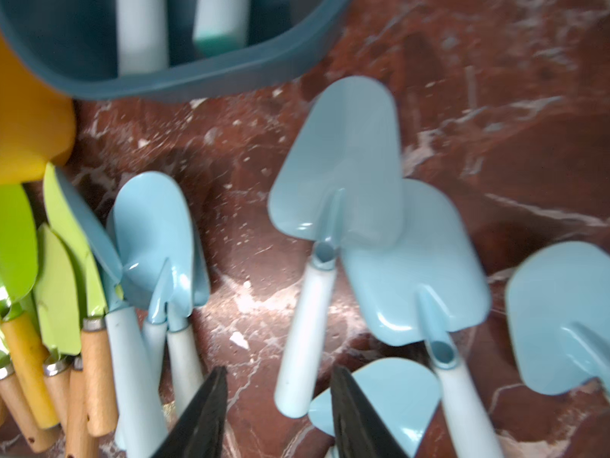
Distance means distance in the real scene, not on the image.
The distance of the spot at 529,34 from the spot at 495,165 is about 5.9 cm.
Measured from the camera, the farther of the spot at 468,352 and the spot at 495,165 is the spot at 468,352.
The spot at 245,222 sits 17.4 cm from the camera.
Measured from the camera, the farther of the spot at 252,428 and the spot at 512,295 is the spot at 252,428.
The spot at 529,34 and the spot at 337,350 differ in depth, and the closer of them is the spot at 529,34.
The real-world distance between the spot at 512,295 and the spot at 468,352 is approximately 5.3 cm.
The spot at 252,428 and the spot at 337,350 are 10.0 cm apart.
